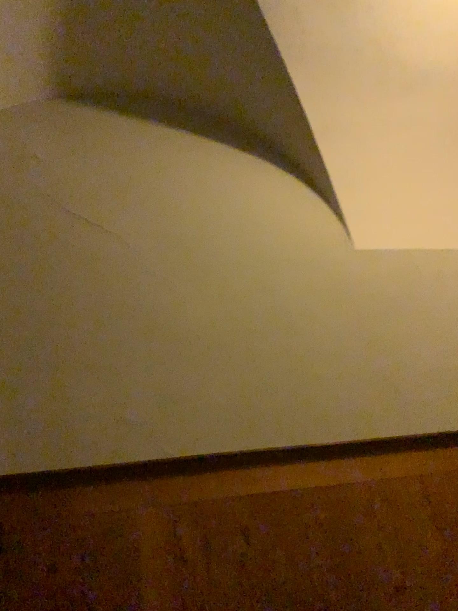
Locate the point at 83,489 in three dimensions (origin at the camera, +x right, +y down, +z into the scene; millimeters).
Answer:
(-564, 741, 1994)

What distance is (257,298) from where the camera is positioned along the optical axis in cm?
266

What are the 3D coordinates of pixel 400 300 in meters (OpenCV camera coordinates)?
(0.96, 0.01, 2.82)

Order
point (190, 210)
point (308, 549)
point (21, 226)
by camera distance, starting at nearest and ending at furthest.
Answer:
1. point (308, 549)
2. point (21, 226)
3. point (190, 210)

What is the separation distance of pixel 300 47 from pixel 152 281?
1600 millimetres

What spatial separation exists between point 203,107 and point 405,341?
1.92 metres

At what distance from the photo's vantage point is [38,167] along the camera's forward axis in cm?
285

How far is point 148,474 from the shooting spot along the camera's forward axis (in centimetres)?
206

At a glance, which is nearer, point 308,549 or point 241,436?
point 308,549

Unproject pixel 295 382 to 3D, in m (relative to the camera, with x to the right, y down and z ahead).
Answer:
(0.33, 0.40, 2.45)

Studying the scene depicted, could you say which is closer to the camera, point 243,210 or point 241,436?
point 241,436

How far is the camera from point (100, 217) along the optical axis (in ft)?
9.03

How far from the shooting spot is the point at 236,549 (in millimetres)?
1989

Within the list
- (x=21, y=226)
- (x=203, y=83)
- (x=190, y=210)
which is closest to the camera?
(x=21, y=226)

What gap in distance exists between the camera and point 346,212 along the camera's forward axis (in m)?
3.06

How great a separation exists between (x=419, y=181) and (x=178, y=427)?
2167mm

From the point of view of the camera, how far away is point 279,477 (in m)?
2.16

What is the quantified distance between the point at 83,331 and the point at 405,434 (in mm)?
1582

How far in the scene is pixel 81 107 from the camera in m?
3.19

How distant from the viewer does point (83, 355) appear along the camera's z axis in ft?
7.64

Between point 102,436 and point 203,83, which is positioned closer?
point 102,436

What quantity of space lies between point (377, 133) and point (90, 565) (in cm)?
277

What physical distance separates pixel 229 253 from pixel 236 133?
0.98 metres
